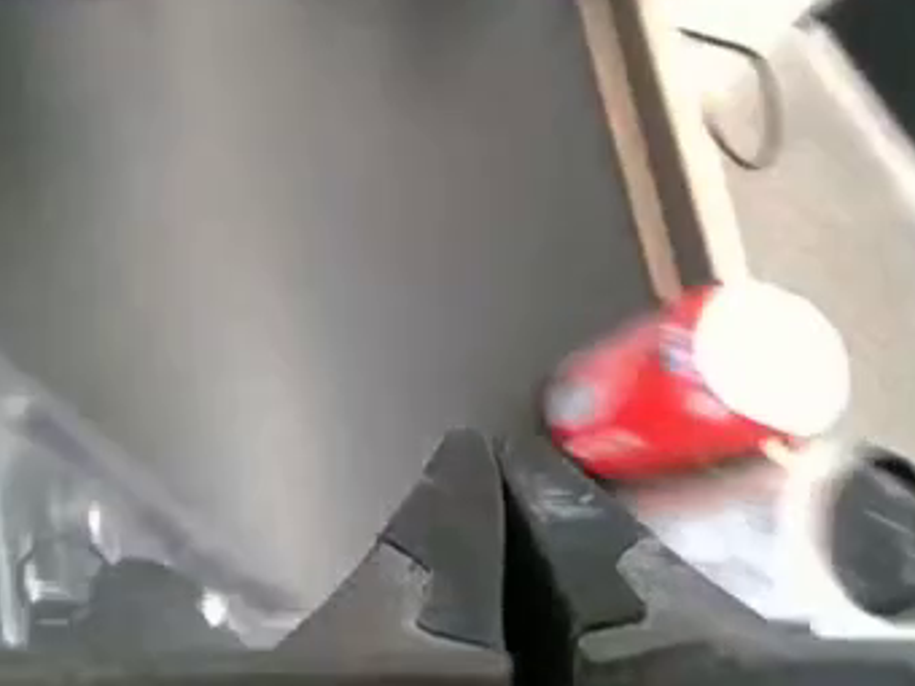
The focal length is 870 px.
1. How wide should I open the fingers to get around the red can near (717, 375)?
6.5 cm.
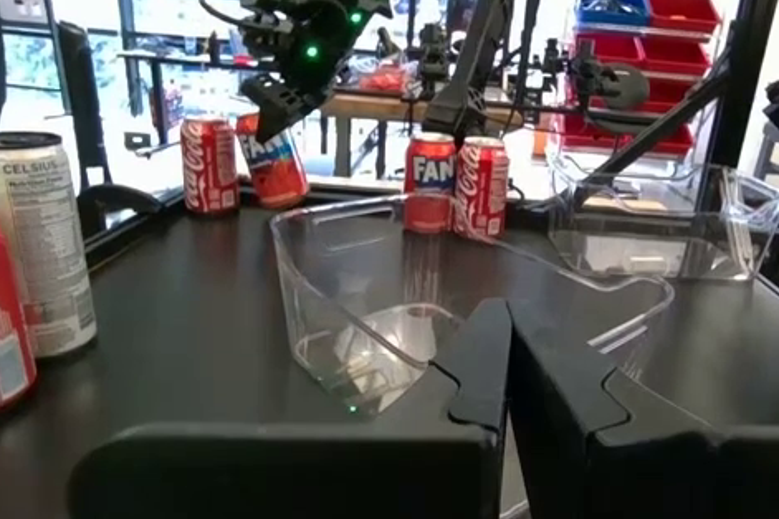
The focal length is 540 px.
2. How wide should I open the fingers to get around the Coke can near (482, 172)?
6.3 cm.
